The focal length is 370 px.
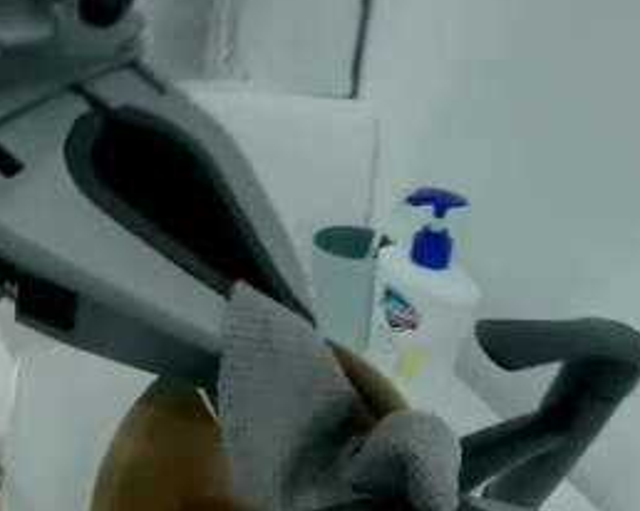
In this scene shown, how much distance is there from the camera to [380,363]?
1.046ft

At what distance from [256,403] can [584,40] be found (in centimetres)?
32.9

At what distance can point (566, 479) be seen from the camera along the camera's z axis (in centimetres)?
25.1

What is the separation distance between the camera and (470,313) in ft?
0.84

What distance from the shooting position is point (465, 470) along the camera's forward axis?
0.483 feet

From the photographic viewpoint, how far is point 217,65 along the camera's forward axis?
474 mm

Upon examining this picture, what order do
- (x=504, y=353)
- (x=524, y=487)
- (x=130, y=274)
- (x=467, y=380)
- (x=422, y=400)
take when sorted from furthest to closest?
(x=467, y=380), (x=422, y=400), (x=524, y=487), (x=504, y=353), (x=130, y=274)

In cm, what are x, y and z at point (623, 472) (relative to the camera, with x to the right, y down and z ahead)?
(23.5, 17.5, 20.1)

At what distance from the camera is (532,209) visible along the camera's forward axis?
29.0 centimetres

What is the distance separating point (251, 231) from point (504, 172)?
11.08 inches

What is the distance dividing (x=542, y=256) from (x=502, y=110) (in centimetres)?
14.4

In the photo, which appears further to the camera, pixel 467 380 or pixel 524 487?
pixel 467 380

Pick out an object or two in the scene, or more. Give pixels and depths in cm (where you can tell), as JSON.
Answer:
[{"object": "grey cloth", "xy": [288, 390], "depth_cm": 9.8}, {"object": "bowl", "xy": [164, 470]}]

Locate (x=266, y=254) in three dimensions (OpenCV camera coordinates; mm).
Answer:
(-17, 0, 121)

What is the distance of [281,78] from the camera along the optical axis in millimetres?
507

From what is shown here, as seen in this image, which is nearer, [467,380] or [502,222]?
[502,222]

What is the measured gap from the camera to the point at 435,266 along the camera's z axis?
265 millimetres

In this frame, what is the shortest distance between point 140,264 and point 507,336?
0.13m
